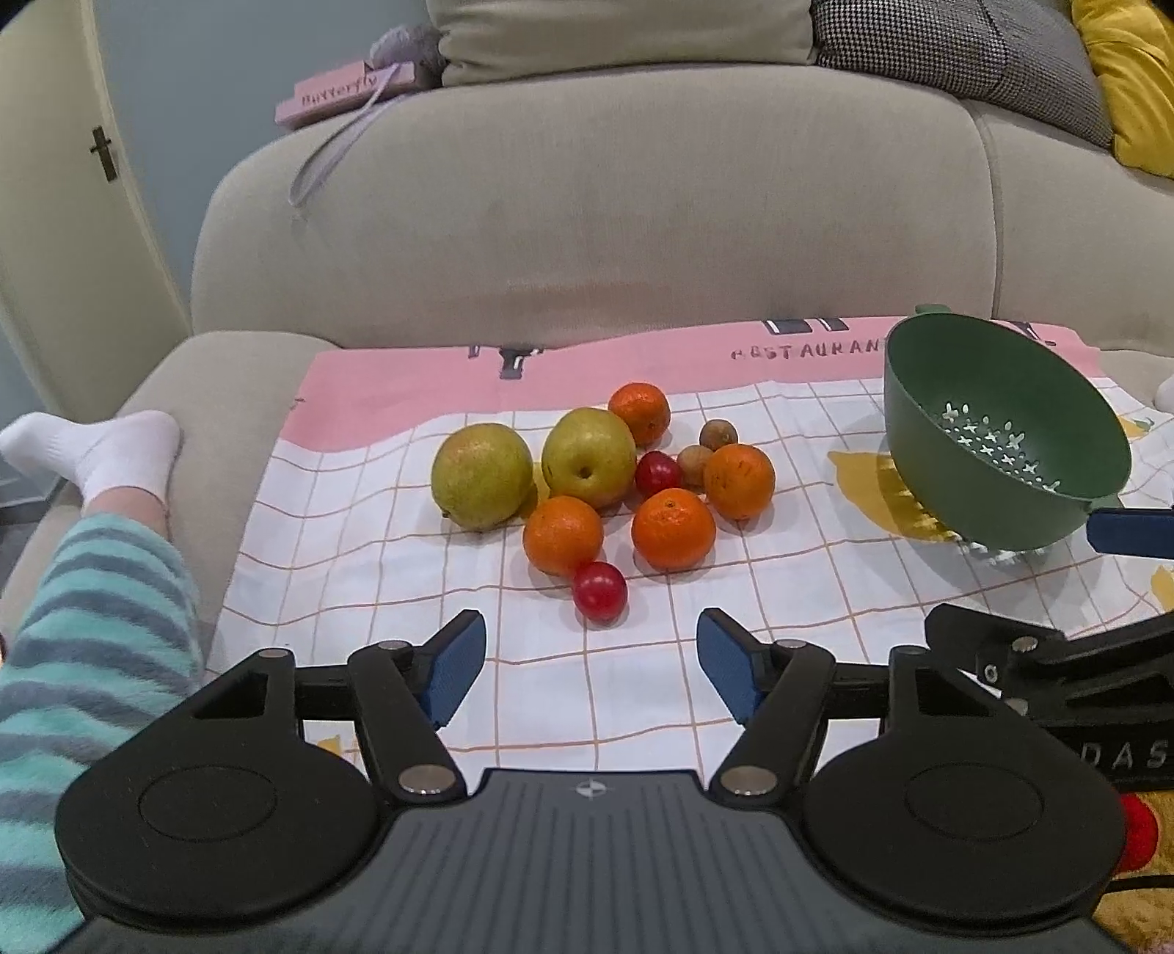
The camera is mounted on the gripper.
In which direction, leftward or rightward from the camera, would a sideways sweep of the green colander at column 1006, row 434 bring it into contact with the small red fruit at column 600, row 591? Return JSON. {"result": "leftward"}
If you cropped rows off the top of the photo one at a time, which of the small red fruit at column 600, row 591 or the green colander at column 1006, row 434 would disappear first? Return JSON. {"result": "the green colander"}
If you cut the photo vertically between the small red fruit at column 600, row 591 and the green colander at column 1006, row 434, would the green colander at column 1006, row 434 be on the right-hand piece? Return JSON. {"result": "yes"}
